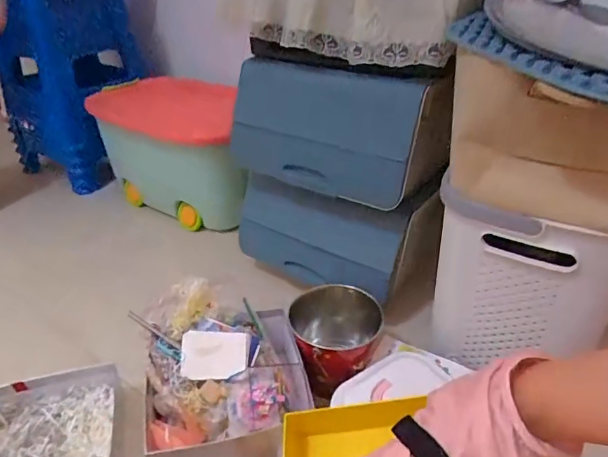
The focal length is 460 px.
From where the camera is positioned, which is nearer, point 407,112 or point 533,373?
point 533,373

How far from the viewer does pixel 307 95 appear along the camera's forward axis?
0.822 meters

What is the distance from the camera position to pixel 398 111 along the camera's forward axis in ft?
2.507

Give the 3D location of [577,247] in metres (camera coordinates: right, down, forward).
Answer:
(0.336, 0.023, 0.565)

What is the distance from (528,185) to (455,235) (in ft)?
0.383

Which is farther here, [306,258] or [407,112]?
[306,258]

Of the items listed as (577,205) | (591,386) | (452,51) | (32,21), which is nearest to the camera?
(591,386)

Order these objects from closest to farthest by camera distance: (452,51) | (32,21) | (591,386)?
1. (591,386)
2. (452,51)
3. (32,21)

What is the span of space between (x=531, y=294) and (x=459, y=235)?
0.124 m

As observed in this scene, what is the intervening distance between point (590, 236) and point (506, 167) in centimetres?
13.0

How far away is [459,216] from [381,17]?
385 mm

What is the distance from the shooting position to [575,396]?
33.6 cm

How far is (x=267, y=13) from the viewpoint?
781mm

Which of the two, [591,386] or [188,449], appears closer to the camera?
[591,386]

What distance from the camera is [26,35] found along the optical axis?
124.9 centimetres

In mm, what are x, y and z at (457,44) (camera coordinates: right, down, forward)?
(219, -262, 653)

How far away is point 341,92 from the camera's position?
782 mm

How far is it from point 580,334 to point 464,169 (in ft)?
0.915

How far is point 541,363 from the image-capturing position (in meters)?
0.375

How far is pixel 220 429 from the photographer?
2.167ft

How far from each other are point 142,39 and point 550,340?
1.431 m

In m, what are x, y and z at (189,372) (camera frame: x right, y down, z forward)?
(-0.171, 0.212, 0.681)

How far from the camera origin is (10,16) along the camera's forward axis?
1228mm
